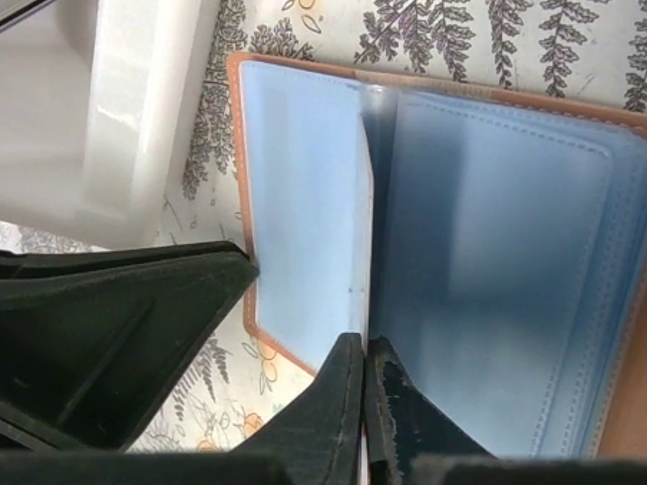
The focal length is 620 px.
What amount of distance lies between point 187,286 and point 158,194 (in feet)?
0.127

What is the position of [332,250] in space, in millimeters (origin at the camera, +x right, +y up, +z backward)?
(3, -2, -182)

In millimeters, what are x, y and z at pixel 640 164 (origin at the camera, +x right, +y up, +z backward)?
(57, 14, -107)

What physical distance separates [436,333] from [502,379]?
2.1 centimetres

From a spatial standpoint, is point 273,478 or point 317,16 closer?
point 273,478

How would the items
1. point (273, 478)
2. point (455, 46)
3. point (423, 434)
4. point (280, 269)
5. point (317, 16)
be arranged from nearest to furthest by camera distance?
point (273, 478) → point (423, 434) → point (455, 46) → point (317, 16) → point (280, 269)

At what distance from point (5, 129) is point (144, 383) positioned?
0.124m

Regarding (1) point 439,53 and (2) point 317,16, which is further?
(2) point 317,16

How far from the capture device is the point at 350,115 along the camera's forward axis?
16.6cm

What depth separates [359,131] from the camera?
6.17 inches

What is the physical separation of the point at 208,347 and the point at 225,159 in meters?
0.088

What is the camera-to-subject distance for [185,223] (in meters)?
0.273

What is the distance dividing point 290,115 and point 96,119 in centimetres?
7.1

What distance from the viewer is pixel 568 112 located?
0.129 m

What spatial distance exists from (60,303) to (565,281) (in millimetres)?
149

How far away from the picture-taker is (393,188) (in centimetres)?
15.6

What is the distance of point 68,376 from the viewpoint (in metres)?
0.200

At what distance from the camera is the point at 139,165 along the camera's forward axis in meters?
0.219

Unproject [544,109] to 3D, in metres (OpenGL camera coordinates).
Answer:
(0.046, 0.028, -0.128)

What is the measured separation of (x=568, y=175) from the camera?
0.118m

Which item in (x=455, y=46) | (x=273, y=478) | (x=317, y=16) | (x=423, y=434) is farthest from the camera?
(x=317, y=16)

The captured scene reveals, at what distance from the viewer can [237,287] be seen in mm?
219

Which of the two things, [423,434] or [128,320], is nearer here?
[423,434]
